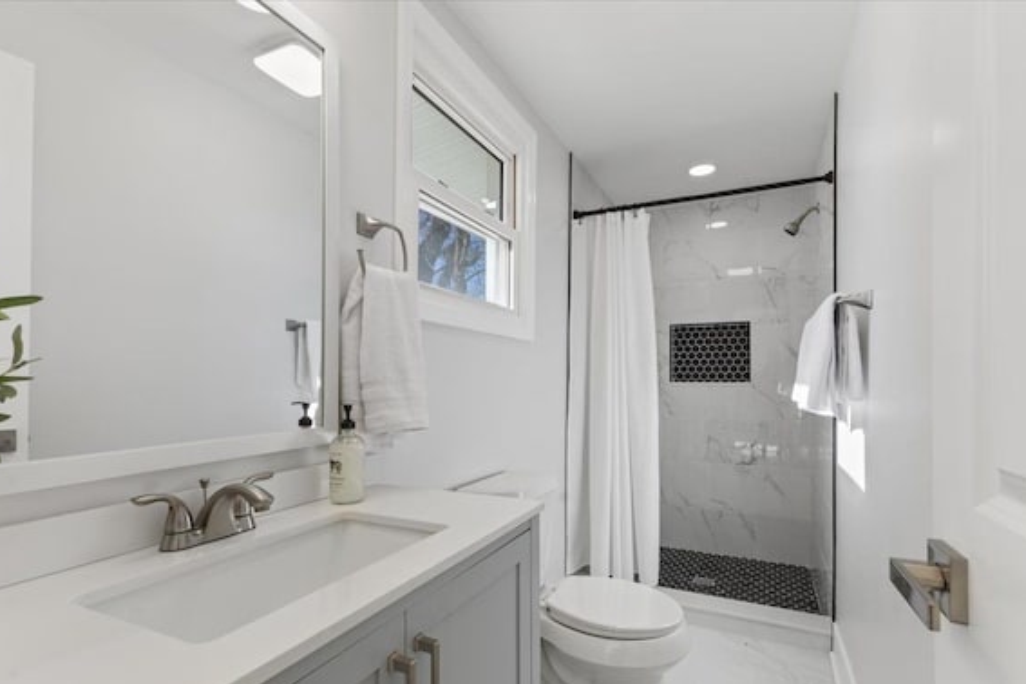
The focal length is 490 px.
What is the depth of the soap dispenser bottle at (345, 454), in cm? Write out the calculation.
Edges: (346, 404), (346, 504)
Actual size ~ 22.5 cm
Size in pixels = 504 - 404 = 100 px
Distance from the camera = focal length * actual size / size in pixels = 490 * 22.5 / 100 = 110.2 cm
